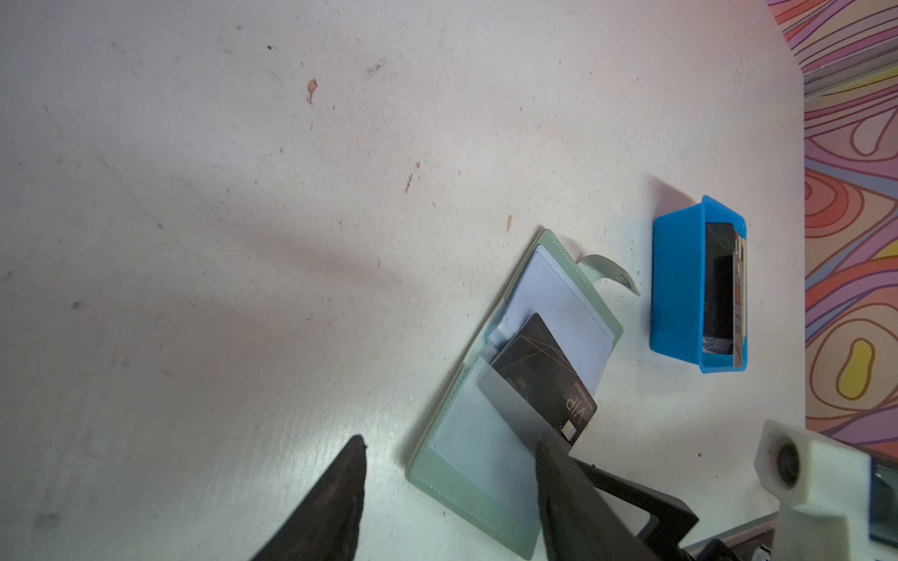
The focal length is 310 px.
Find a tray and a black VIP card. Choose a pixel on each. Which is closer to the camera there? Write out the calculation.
Tray: at (674, 286), depth ≈ 26.0 cm
Black VIP card: at (539, 375), depth ≈ 19.0 cm
Depths: 19.0 < 26.0
Closer: black VIP card
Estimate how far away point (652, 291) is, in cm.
28.0
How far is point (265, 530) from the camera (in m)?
0.124
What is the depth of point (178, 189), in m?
0.114
